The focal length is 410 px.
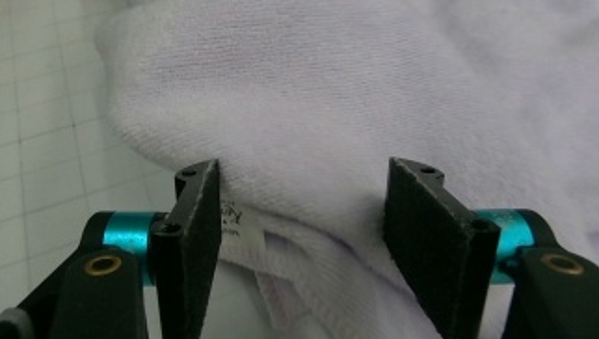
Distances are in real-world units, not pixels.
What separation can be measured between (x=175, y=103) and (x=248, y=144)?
0.028 meters

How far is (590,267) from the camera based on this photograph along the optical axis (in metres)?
0.071

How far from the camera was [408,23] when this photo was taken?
6.37 inches

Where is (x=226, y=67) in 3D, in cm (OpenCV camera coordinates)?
(-2.5, -3.4, 13.4)

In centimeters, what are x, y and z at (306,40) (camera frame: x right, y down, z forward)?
(0.2, -4.6, 14.5)

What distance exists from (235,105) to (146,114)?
2.8cm

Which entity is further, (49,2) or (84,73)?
(49,2)

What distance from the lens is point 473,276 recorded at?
0.073 meters

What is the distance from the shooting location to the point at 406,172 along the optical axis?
0.097m

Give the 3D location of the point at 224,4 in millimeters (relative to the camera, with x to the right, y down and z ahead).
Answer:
(-25, -55, 134)

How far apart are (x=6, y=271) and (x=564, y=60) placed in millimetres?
265

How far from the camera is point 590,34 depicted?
0.226m

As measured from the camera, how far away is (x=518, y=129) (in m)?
0.152

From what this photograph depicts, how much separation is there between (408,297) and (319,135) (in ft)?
0.185

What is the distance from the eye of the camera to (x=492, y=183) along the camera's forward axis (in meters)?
0.136

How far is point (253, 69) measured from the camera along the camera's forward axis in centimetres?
13.8

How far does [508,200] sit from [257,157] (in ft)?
0.263

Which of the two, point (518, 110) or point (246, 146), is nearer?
point (246, 146)

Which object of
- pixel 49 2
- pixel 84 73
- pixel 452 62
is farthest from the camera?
pixel 49 2

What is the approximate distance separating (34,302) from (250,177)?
6.3 centimetres

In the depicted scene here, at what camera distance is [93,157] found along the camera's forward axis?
16.3cm

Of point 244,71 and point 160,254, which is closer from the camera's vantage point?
point 160,254

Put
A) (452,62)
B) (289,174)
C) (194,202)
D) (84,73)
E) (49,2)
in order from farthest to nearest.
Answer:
1. (49,2)
2. (84,73)
3. (452,62)
4. (289,174)
5. (194,202)
